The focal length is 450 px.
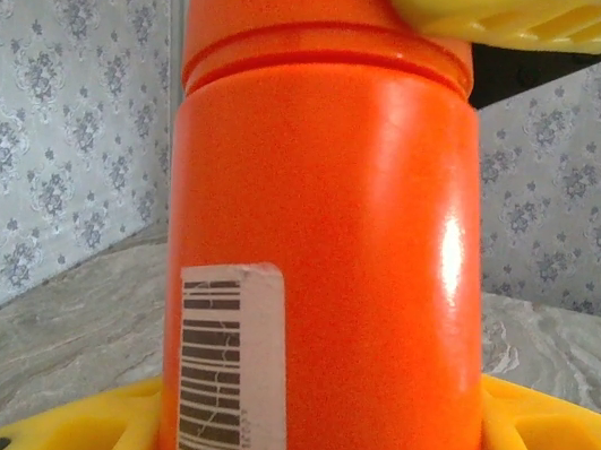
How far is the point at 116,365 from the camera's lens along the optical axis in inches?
15.84

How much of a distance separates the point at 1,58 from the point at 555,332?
0.671 metres

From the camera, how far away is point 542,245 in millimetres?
633

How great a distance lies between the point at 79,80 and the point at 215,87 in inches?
21.53

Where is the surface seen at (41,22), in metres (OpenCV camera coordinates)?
(-0.268, -0.210, 0.463)

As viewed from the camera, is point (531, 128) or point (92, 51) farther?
point (531, 128)

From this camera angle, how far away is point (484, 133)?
24.06 inches

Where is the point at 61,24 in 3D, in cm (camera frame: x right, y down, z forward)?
(-26.0, -21.8, 48.8)

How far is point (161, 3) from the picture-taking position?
641mm

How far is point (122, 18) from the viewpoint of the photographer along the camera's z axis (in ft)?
1.877

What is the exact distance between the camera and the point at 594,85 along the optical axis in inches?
22.03

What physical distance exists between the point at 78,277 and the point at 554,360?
55.8cm

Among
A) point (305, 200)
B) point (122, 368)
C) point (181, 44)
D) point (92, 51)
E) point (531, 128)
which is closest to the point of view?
point (305, 200)

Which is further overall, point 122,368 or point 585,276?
point 585,276

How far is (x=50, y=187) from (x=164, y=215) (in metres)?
0.249

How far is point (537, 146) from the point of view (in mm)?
598

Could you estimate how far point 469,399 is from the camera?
6.1 centimetres

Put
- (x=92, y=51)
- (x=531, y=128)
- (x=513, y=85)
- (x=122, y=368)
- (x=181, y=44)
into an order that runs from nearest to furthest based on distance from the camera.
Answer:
(x=513, y=85) → (x=122, y=368) → (x=92, y=51) → (x=531, y=128) → (x=181, y=44)

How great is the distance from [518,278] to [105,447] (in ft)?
2.266

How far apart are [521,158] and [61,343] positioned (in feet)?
1.970

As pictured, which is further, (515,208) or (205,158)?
(515,208)

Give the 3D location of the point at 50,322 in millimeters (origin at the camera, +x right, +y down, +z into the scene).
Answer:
(-253, 99, 451)

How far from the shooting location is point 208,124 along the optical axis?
61mm
